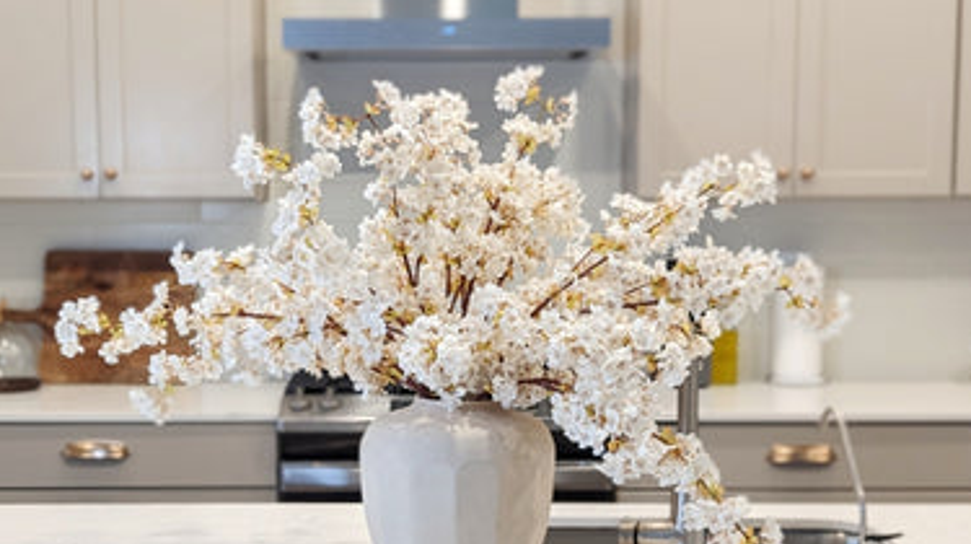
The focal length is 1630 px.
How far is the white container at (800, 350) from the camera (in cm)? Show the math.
Opposite edges: (785, 307), (783, 386)
Actual size ≈ 21.0 cm
Size in the image = √((785 − 783)² + (386 − 307)²) = 79 px
Depth = focal length × actual size / size in the image = 1630 × 21.0 / 79 = 433.3 cm
